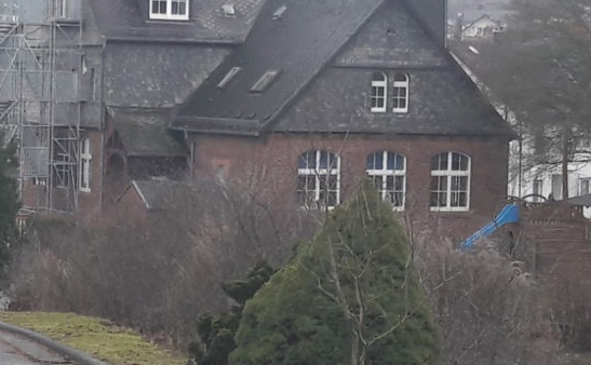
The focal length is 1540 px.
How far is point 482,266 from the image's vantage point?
16.1m

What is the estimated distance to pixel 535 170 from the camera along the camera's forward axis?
50.2 m

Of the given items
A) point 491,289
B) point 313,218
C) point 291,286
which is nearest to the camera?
point 291,286

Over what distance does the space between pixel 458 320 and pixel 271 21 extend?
1584 inches

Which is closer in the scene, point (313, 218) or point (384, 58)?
point (313, 218)

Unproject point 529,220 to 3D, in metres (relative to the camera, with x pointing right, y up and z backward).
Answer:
(6.71, -1.09, -44.79)

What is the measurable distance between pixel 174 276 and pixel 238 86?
93.3 ft

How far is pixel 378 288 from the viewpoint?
10.4 m

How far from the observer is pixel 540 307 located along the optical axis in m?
19.8

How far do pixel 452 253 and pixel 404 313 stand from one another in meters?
6.57

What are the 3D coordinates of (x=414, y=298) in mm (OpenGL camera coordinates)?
(792, -775, -10422)

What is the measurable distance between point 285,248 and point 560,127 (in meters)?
29.5

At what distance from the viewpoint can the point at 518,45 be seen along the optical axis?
47.2 m

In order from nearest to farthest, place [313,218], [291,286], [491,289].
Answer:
[291,286] < [491,289] < [313,218]

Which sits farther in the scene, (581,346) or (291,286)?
(581,346)

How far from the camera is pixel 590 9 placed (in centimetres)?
4626

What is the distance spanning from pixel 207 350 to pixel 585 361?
39.7ft

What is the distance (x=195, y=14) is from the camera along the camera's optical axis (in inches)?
2078

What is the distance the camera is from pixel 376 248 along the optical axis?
10.6m

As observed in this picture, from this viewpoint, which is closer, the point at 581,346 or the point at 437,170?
the point at 581,346

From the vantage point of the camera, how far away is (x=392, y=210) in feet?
36.5

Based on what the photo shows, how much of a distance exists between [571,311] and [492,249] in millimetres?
4166

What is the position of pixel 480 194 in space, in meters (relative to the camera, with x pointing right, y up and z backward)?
(5.76, -0.38, -48.72)
